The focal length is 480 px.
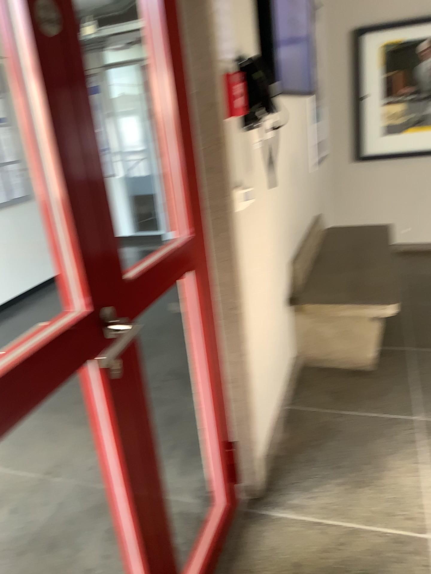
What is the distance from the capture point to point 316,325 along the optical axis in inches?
106

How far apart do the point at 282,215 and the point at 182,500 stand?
1.50m

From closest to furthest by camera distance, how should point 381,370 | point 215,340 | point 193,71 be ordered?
point 193,71, point 215,340, point 381,370

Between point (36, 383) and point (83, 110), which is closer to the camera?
point (36, 383)

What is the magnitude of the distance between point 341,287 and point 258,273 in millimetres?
764

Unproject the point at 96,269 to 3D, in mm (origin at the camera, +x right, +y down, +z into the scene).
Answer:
(-243, -33, 974)

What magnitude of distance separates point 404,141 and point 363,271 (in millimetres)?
2056

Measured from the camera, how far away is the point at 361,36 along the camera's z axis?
13.5 ft

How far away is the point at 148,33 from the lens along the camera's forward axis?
50.9 inches

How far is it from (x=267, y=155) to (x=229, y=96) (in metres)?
0.66

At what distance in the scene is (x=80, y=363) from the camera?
910mm

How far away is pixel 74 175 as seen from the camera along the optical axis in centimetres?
88

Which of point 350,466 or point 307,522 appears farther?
point 350,466

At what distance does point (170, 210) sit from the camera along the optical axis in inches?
54.3

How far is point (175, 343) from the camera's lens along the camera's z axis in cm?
327

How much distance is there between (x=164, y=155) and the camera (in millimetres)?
1337

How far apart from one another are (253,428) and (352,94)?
3.52 metres

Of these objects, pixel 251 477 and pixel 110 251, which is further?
pixel 251 477

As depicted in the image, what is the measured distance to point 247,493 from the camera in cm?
189

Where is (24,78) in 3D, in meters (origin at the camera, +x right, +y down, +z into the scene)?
(-0.32, -0.35, 0.80)

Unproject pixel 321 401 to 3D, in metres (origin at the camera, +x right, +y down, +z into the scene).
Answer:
(0.54, 0.60, 2.46)

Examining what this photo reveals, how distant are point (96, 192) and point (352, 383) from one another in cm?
204

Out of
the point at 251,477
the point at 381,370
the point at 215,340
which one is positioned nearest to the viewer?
the point at 215,340
